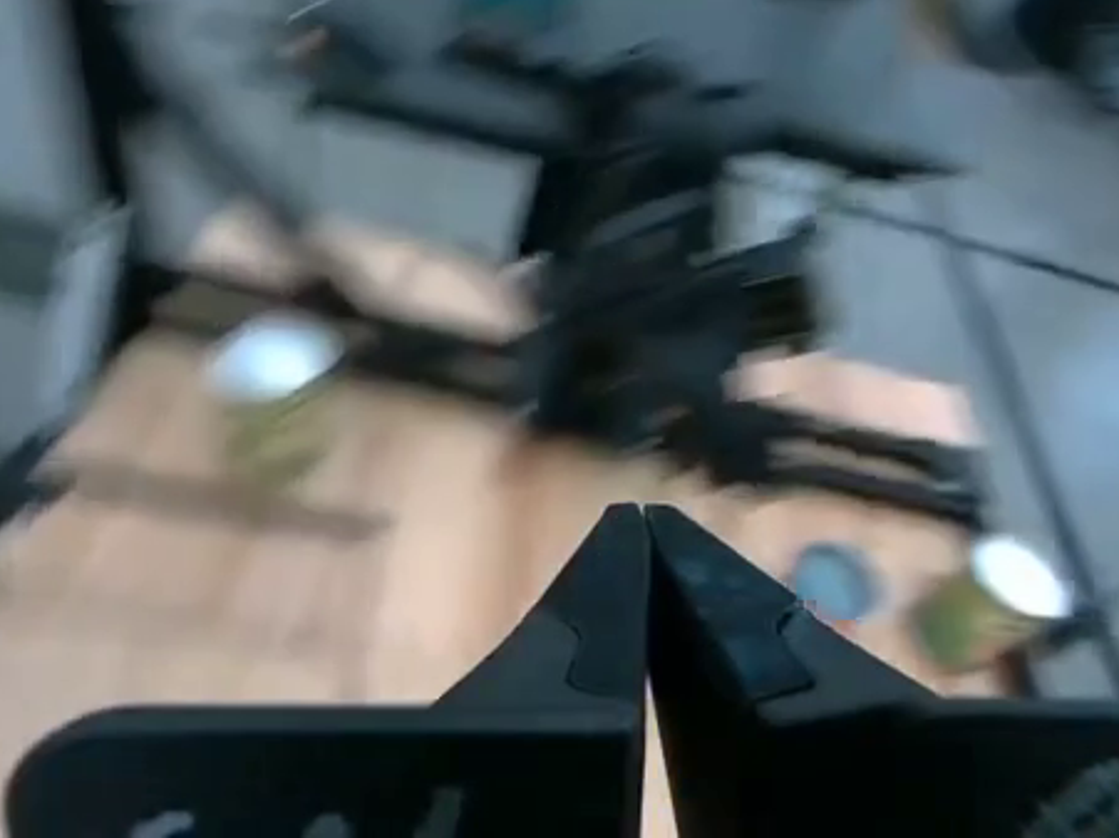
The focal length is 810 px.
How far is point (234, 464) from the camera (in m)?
0.580
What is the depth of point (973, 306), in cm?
277.9
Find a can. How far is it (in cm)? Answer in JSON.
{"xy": [983, 613], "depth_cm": 57.2}
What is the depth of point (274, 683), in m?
0.443
